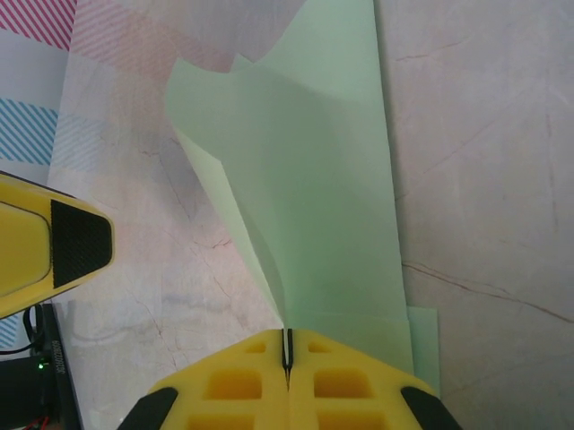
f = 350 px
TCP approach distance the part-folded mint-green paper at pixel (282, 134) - 0.06 m
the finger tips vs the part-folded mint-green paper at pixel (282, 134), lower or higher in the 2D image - lower
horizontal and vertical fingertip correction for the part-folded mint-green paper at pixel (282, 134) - left: 0.00 m / up: 0.04 m
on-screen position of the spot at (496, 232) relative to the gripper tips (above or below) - above
